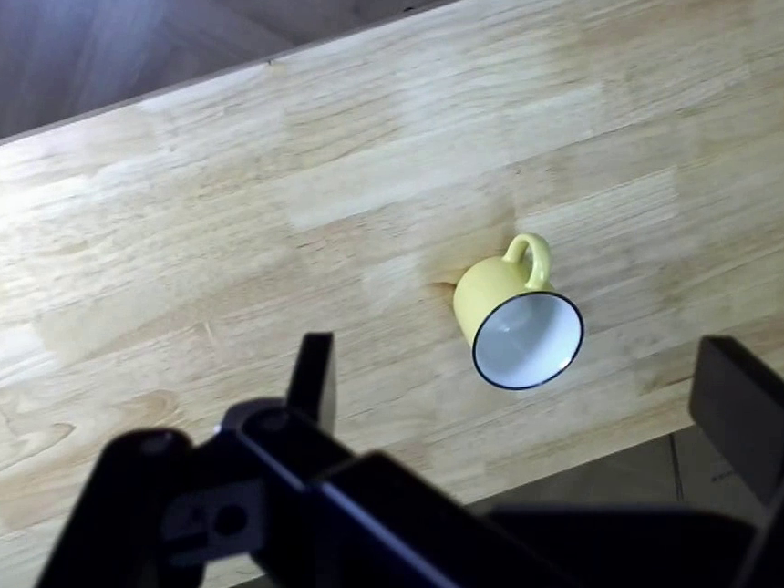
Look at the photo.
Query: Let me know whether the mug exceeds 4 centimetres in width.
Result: yes
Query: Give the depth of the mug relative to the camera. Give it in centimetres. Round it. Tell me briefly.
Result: 62 centimetres from the camera.
